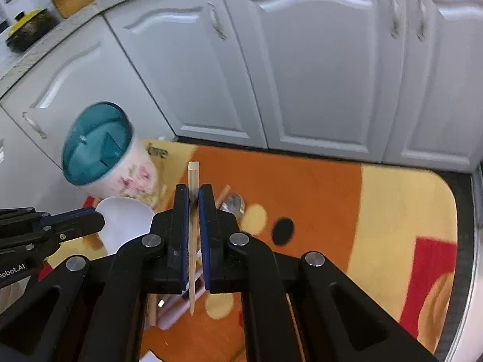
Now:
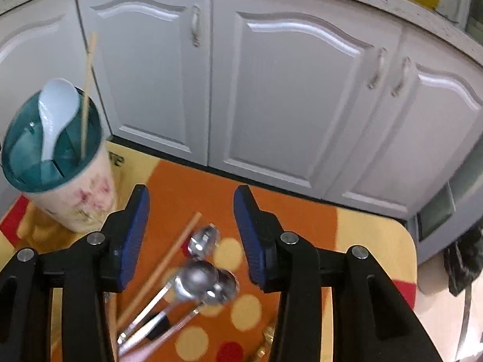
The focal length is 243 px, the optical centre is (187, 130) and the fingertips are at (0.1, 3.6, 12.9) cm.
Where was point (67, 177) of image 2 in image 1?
[108, 169]
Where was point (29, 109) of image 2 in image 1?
[79, 126]
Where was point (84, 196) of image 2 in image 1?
[126, 182]
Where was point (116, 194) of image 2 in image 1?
[160, 181]
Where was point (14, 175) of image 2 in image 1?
[72, 176]
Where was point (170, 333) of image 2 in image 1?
[201, 293]
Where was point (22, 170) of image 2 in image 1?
[80, 172]
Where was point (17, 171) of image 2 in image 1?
[75, 174]
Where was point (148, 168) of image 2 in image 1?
[186, 156]
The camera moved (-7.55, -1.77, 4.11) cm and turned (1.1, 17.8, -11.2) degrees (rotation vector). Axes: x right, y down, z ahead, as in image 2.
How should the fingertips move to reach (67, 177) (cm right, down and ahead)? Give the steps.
Match in image 1: (108, 169)
Lens distortion: too large to triangulate
Depth by eye ≈ 19.0 cm
Right of the camera ≈ -10.5 cm
Down from the camera ≈ 4.1 cm
Offset = (right, down, depth) - fingertips = (-10.5, 4.1, 19.0) - (0.1, 3.6, 12.9) = (-10.6, 0.5, 6.1) cm
Would the fingertips close on that exact spot? no
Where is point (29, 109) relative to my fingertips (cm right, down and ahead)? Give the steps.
Match in image 1: (79, 126)
Lens distortion: too large to triangulate
Depth by eye ≈ 23.8 cm
Right of the camera ≈ -18.4 cm
Down from the camera ≈ -2.5 cm
Offset = (right, down, depth) - fingertips = (-18.4, -2.5, 23.8) - (0.1, 3.6, 12.9) = (-18.5, -6.1, 10.9) cm
Would the fingertips close on that exact spot? no
